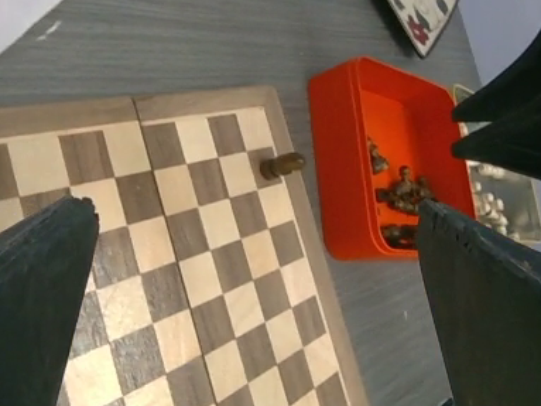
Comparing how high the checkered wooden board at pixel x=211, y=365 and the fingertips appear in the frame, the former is lower.
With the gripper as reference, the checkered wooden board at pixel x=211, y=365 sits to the left.
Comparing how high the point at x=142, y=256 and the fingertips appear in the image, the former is lower.
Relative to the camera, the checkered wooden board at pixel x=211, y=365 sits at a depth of 13.9 in.
